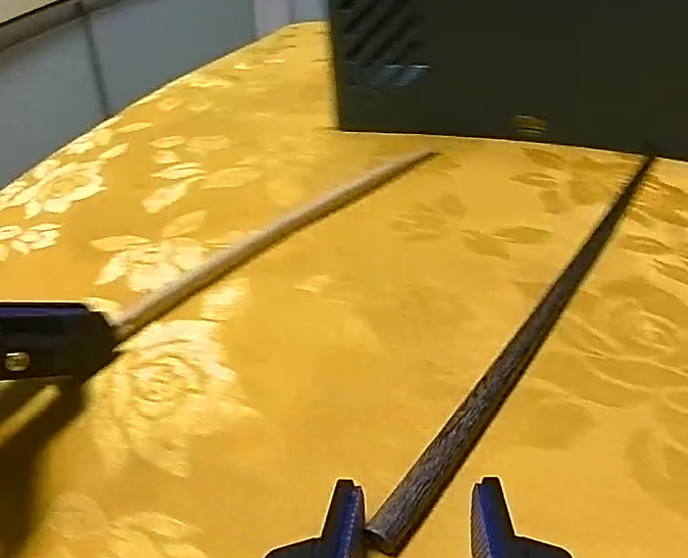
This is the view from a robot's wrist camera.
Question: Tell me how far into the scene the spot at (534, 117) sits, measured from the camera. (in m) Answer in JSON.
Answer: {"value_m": 0.290}

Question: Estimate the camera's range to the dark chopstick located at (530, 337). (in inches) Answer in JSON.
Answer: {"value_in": 6.8}

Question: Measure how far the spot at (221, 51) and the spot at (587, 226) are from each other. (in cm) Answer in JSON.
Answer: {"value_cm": 101.9}

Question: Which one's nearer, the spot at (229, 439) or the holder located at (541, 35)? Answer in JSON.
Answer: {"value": "spot at (229, 439)"}

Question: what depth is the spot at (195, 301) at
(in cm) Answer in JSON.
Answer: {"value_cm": 20.5}

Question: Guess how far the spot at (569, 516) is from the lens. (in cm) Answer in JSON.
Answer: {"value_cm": 12.0}

